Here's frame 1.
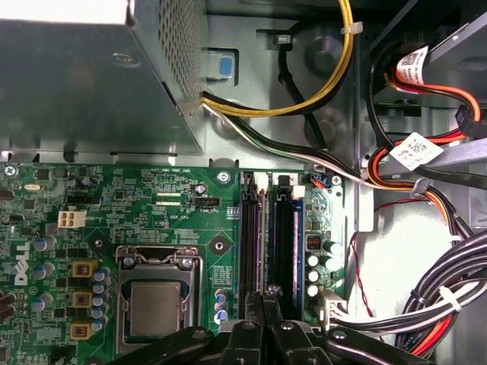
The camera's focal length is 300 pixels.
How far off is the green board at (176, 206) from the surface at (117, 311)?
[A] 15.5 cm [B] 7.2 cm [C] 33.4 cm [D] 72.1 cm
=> [B]
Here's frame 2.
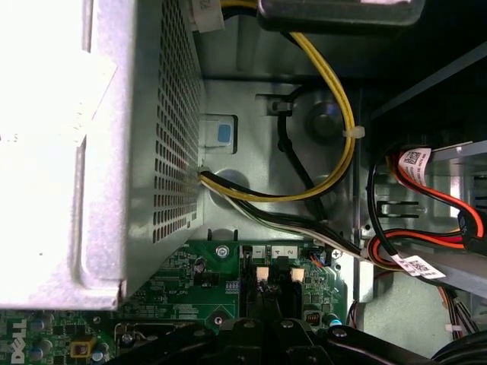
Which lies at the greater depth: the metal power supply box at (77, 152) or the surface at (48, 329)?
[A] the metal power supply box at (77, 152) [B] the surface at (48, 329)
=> [B]
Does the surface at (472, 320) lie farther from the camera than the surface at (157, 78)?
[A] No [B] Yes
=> [B]
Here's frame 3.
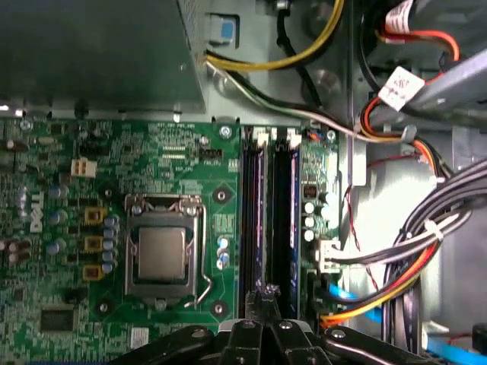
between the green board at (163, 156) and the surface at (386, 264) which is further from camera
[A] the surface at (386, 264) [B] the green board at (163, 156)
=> [B]
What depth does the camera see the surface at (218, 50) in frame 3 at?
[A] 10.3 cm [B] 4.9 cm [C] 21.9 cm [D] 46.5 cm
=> [C]
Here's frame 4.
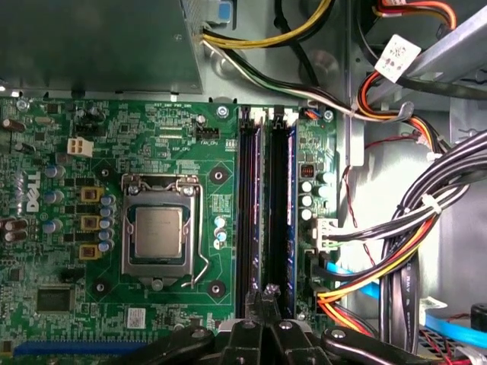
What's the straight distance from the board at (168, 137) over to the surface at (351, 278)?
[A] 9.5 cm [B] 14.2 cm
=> [B]
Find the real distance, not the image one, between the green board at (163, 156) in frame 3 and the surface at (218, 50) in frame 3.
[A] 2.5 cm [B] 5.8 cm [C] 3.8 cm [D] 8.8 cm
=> [D]
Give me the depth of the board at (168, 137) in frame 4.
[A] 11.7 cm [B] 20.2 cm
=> [B]
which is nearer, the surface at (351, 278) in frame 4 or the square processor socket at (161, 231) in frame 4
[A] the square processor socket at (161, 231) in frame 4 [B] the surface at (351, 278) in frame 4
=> [B]
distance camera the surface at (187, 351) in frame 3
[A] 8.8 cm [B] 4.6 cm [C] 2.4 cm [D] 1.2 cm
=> [A]
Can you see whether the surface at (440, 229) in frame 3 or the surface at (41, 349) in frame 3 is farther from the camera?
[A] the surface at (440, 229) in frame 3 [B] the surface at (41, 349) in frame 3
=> [B]
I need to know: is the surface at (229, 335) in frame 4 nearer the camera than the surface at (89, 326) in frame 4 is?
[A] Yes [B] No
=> [A]
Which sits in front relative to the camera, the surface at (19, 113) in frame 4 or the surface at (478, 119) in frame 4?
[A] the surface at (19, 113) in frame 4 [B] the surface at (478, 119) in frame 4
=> [B]
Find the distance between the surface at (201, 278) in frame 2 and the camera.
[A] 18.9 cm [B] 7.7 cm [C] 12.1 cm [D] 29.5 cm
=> [A]
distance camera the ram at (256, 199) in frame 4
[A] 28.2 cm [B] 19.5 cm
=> [B]
